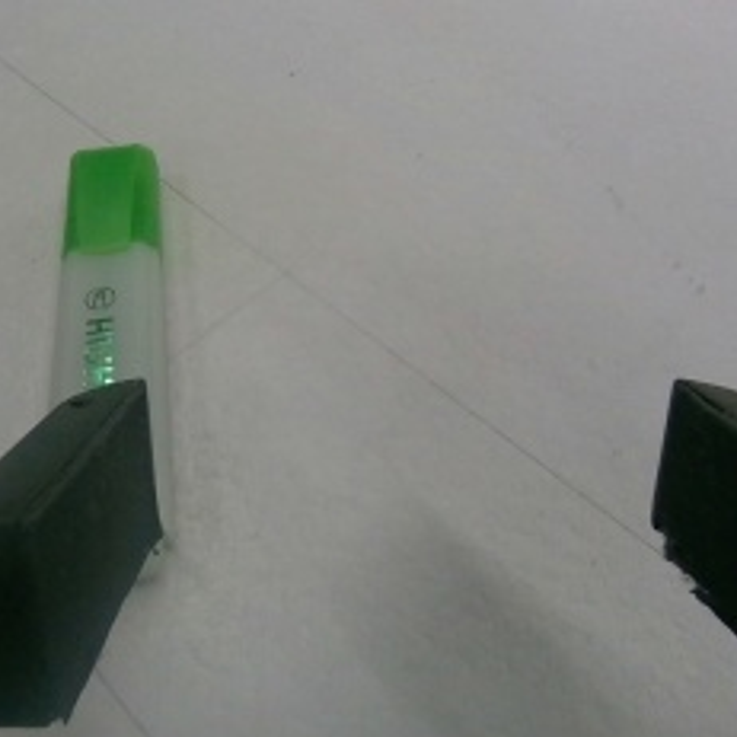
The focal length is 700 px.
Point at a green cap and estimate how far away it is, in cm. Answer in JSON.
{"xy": [113, 183], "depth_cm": 18.4}
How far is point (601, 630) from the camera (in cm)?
13.7
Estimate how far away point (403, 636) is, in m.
0.136
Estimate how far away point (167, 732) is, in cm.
12.6
